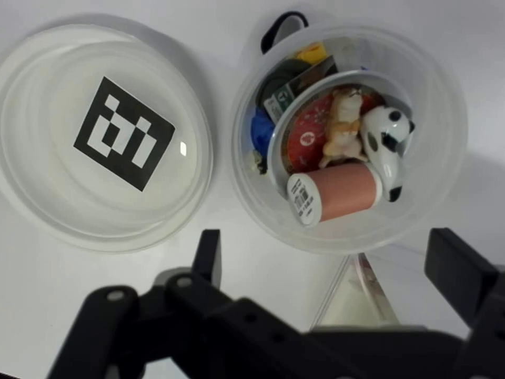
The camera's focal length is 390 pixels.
In a list sorted by increasing x-coordinate, would an object exactly at the image centre come before or after the glossy panda figurine? Before.
If a spotlight crossed the photo starting at the left edge, would it light the glossy panda figurine before or after lighting the centre? After.
